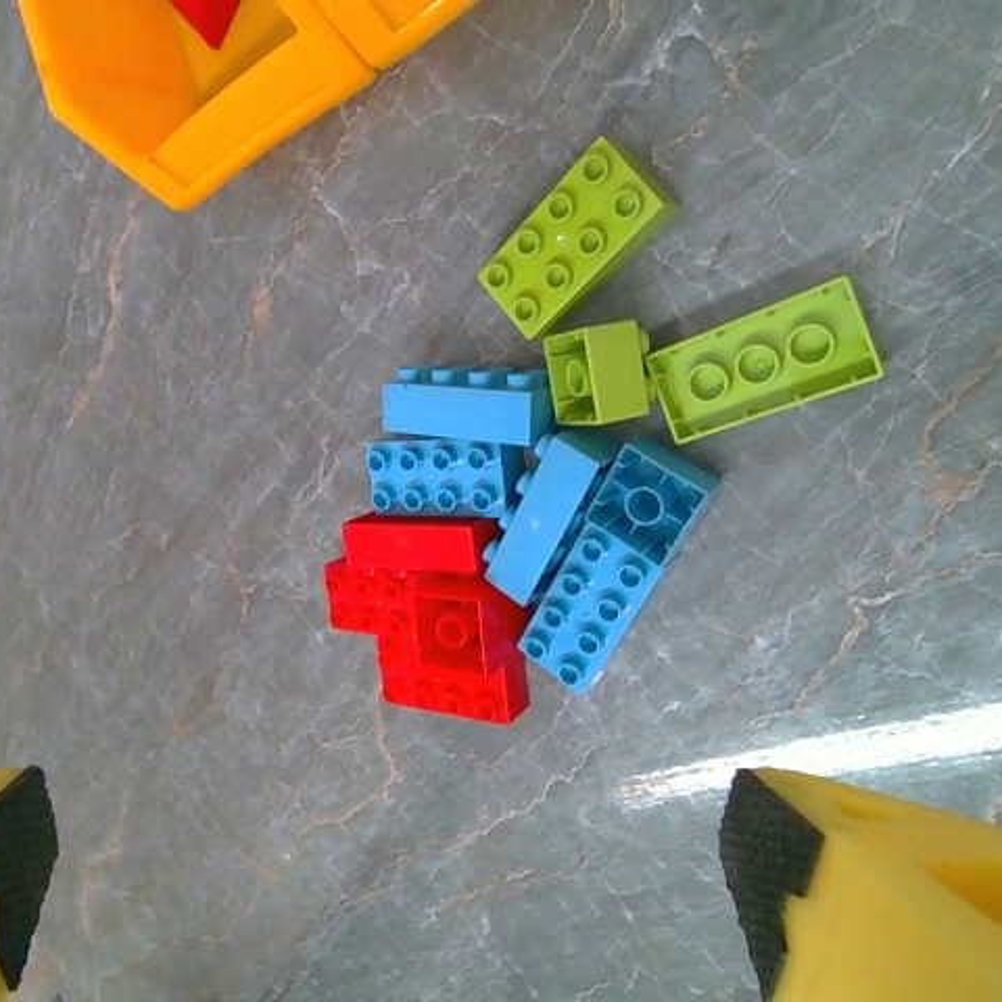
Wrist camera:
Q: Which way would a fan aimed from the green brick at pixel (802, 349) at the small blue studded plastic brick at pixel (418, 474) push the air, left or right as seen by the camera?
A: left
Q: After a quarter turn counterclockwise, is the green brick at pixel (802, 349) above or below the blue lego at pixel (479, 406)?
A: above
